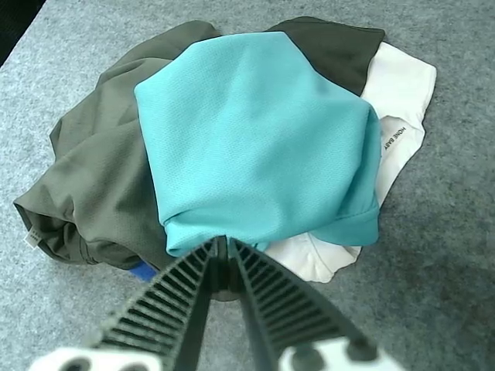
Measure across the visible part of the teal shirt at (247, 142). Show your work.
Real span ≈ 15.5 cm
Endpoints: (146, 148), (379, 135)
Span in pixels = √((379 − 146)² + (148 − 135)²) = 233 px
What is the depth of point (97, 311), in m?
0.293
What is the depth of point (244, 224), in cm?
20.4
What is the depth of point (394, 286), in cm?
26.2
